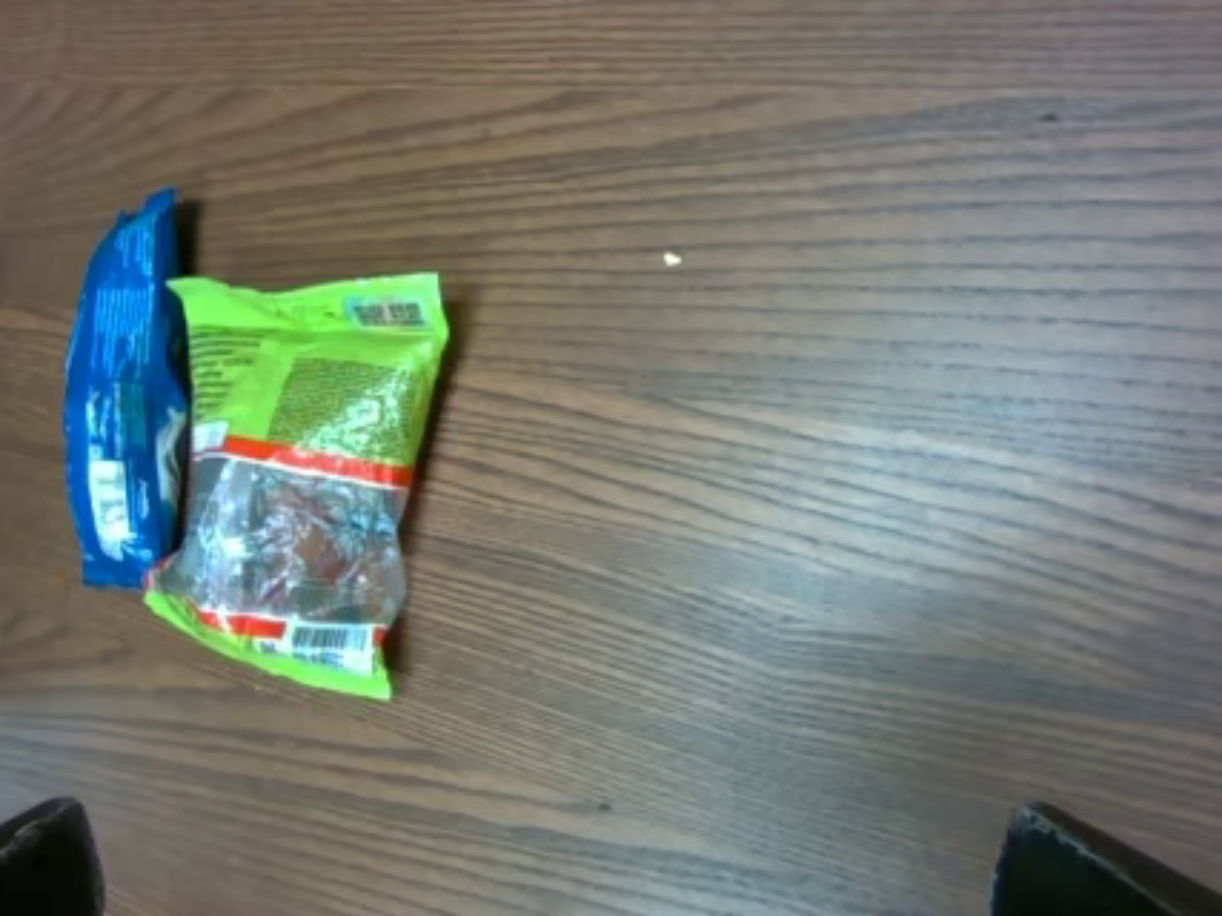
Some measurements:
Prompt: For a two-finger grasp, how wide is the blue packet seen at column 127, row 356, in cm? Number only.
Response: 5.5

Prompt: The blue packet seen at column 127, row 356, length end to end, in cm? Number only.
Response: 17.8

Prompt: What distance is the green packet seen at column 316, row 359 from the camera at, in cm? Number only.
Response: 39.3

